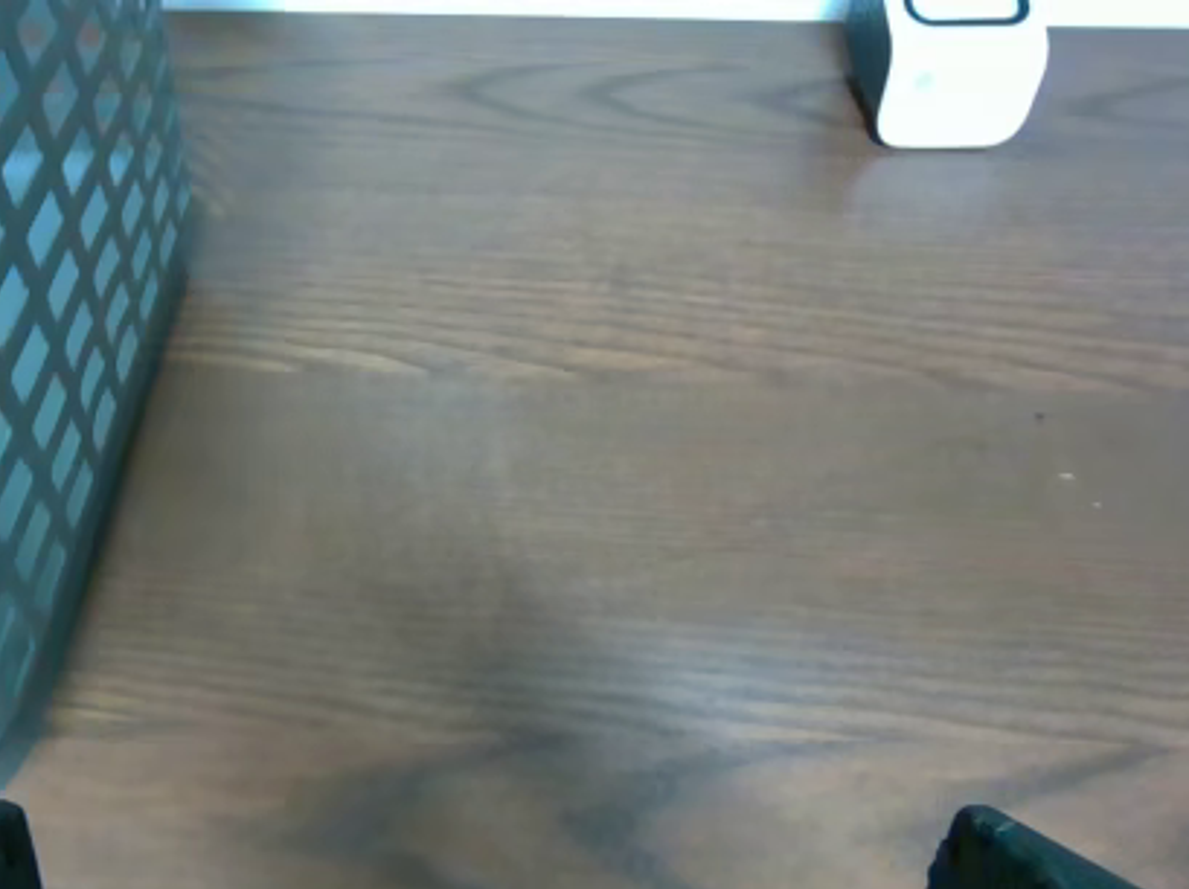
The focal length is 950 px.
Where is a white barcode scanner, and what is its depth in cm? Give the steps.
Position in the image: (946, 53)
Edge pixels: (853, 74), (1042, 74)
Size in the image = 1042 − 853 = 189 px
Actual size ≈ 10.3 cm
Distance = focal length × actual size / size in the image = 950 × 10.3 / 189 = 51.8 cm
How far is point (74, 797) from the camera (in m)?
0.33
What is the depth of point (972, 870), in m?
0.09
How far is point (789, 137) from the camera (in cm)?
56.5
